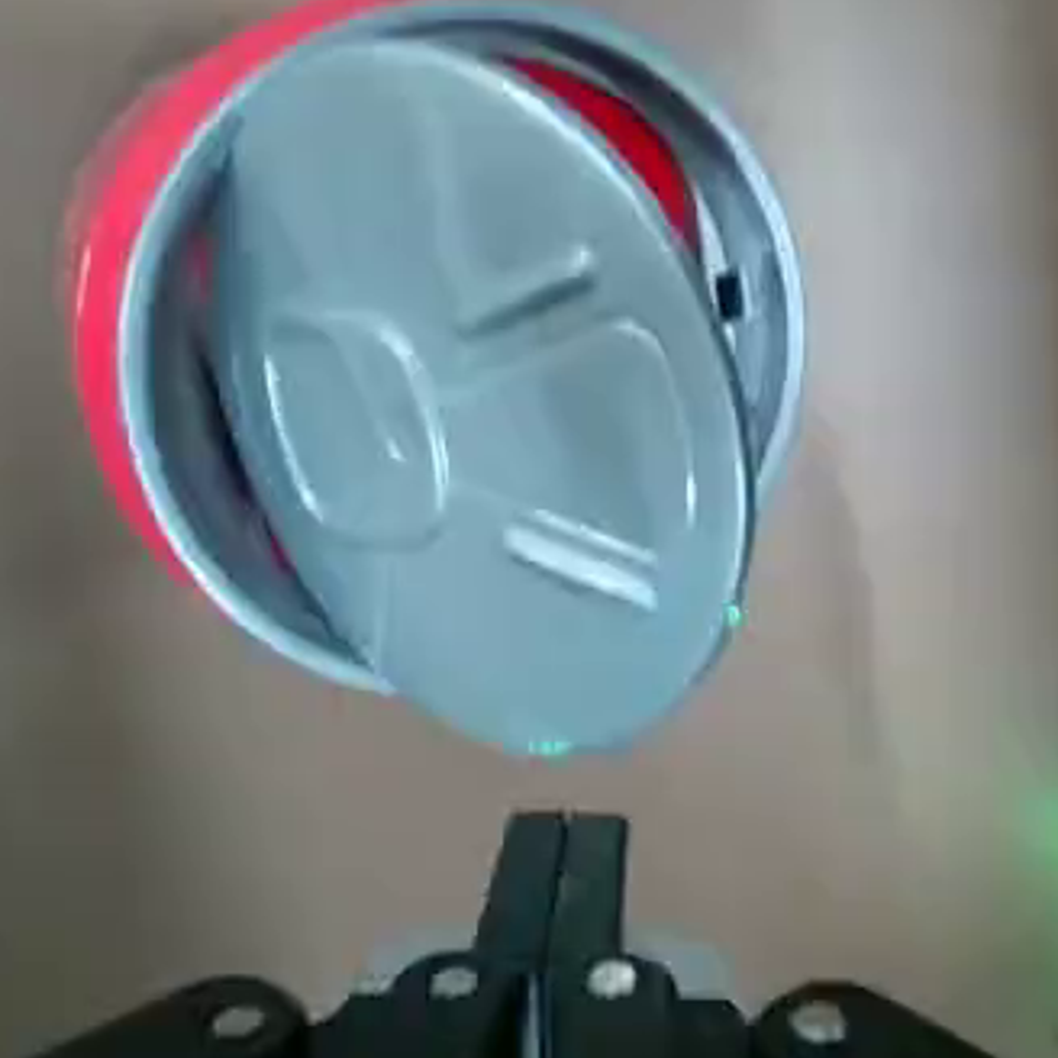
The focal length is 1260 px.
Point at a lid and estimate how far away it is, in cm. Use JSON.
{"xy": [479, 369], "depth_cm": 25.6}
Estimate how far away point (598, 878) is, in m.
0.137
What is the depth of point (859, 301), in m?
0.577
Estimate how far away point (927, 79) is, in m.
0.566
